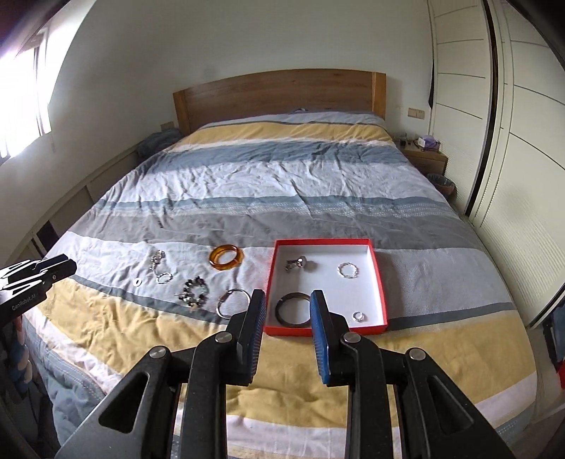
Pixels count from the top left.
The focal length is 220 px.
### From where this photo was taken, how far away is point (369, 302)?
Its depth is about 0.377 m.

### From where this photo was taken, how far away is the wooden headboard at (279, 95)?
Its depth is about 1.486 m.

### From where this photo was taken, how far away is point (373, 188)?
Its depth is about 0.718 m.

### From where this photo was taken, how far away is the nightstand at (426, 155)?
Its depth is about 1.349 m.

### From where this photo was taken, how far away is the watch at (298, 264)?
Its depth is about 0.447 m.

### From where this photo was taken, how far away is the striped bedcover at (283, 183)?
Its depth is about 0.771 m.

### Report the depth value at point (234, 91).
Around 1.485 m.

### Point (329, 280) and point (198, 90): which is further from the camera?
The more distant is point (198, 90).

